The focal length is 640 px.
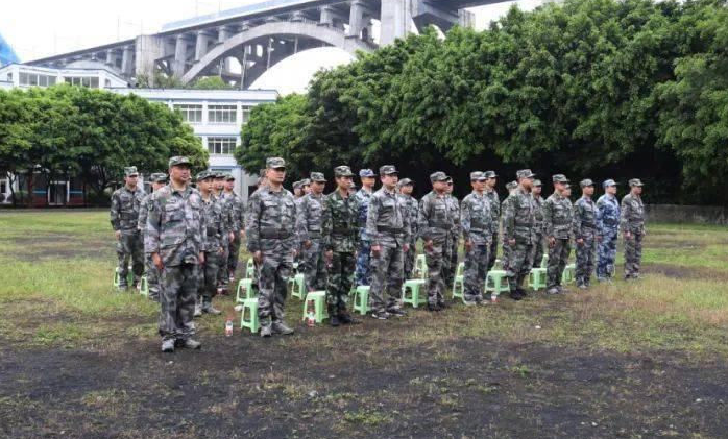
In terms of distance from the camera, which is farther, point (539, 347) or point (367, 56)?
point (367, 56)

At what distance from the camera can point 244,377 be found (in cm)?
617

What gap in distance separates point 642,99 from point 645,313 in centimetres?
2029

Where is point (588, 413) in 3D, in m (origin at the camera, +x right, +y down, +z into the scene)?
(1.85, 1.60, 5.37)

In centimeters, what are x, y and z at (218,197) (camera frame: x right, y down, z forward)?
(-247, -38, 1080)

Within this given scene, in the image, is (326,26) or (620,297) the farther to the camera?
(326,26)

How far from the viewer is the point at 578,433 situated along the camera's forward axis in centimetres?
495

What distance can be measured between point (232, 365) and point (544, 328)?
4.15 meters

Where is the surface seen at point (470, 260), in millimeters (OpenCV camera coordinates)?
(1650, 625, 9989)

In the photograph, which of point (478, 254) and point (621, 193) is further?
point (621, 193)

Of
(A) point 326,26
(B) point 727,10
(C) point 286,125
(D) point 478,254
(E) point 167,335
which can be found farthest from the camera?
(A) point 326,26

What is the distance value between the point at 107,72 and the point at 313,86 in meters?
45.0

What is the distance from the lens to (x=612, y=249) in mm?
12710

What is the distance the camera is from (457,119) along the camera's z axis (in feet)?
101

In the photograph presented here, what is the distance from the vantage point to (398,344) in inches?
296

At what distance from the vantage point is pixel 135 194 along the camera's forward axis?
10.8 metres

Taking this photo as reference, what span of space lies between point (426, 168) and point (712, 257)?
21.5 metres

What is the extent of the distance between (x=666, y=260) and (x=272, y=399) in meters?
13.7

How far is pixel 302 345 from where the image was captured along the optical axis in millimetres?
7452

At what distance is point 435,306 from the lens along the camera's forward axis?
9.63 m

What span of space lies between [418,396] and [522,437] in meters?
1.10

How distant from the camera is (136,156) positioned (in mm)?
47835

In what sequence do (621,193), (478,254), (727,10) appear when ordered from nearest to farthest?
1. (478,254)
2. (727,10)
3. (621,193)
